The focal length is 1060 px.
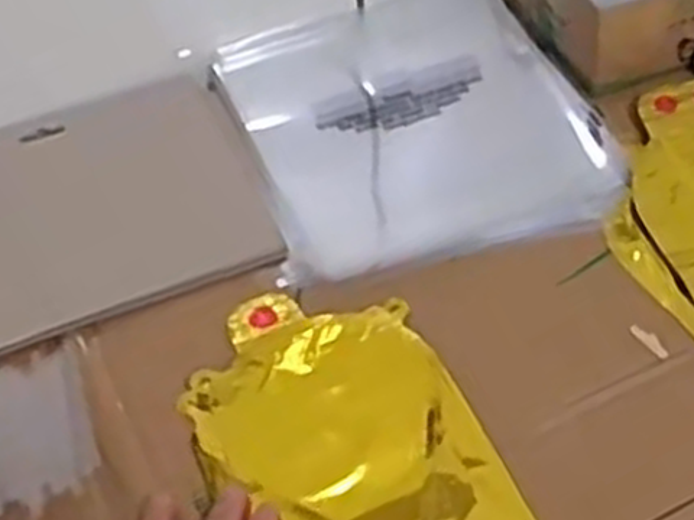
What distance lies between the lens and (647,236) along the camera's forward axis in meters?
0.631

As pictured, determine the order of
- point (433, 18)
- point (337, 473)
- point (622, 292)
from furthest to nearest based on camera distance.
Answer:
1. point (433, 18)
2. point (622, 292)
3. point (337, 473)

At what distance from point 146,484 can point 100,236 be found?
7.03 inches

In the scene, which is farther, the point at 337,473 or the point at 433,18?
the point at 433,18

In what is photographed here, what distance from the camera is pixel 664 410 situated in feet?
1.820

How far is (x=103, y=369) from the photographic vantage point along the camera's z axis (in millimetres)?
610

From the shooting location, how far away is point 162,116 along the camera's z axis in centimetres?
73.7

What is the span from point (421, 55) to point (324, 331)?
25.2cm

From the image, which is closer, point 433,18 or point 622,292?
point 622,292

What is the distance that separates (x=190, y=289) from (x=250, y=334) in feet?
0.181

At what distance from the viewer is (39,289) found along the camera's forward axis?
65.6cm

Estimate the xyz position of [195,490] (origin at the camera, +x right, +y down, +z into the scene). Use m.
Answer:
(-0.075, 0.118, 0.560)

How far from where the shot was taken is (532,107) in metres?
0.697

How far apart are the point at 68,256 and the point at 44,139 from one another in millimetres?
99

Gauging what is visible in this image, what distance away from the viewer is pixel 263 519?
533 millimetres

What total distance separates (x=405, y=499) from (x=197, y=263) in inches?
8.19

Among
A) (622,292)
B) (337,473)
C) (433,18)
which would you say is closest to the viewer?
(337,473)

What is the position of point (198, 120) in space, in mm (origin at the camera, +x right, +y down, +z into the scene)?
(-91, -89, 725)

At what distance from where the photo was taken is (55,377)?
60.6 cm

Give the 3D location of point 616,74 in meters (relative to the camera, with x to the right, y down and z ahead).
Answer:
(0.183, -0.128, 0.711)

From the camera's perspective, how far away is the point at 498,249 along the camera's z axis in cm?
64.2

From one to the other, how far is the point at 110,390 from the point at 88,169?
0.173m
